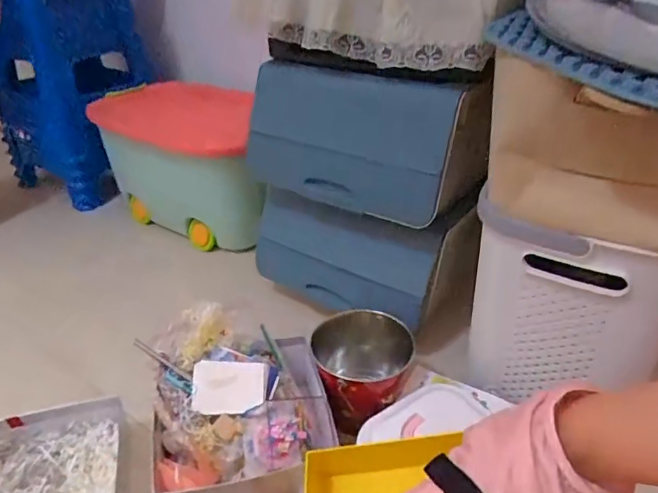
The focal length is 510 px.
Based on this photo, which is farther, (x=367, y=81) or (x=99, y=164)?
(x=99, y=164)

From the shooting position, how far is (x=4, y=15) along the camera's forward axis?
48.33 inches

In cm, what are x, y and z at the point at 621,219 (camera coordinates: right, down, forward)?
(33.8, -3.1, 58.3)

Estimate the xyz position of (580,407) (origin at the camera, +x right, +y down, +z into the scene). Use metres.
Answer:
(0.184, 0.118, 0.370)

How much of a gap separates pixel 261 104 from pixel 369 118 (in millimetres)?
197

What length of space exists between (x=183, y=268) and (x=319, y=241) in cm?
70.2

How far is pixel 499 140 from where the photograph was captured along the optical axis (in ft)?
1.965

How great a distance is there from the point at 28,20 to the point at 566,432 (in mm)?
1411

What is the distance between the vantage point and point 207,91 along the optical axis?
1.297m

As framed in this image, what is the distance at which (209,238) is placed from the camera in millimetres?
1177

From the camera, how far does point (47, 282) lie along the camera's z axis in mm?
1447

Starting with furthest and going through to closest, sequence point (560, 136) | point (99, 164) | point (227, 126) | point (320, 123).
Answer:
point (99, 164), point (227, 126), point (320, 123), point (560, 136)

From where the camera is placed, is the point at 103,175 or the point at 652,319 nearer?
the point at 652,319

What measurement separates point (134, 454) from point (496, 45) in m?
0.791

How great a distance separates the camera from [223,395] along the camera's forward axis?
691mm

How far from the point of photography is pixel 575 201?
0.601m

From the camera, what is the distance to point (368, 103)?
791 millimetres

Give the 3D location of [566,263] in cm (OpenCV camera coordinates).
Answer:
(28.1, 2.0, 59.8)

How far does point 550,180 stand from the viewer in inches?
23.81

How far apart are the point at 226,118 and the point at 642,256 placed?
0.930 metres

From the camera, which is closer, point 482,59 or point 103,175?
point 482,59

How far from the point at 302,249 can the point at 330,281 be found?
7.6 cm

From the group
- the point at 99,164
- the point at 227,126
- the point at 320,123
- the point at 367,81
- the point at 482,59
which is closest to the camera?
the point at 482,59
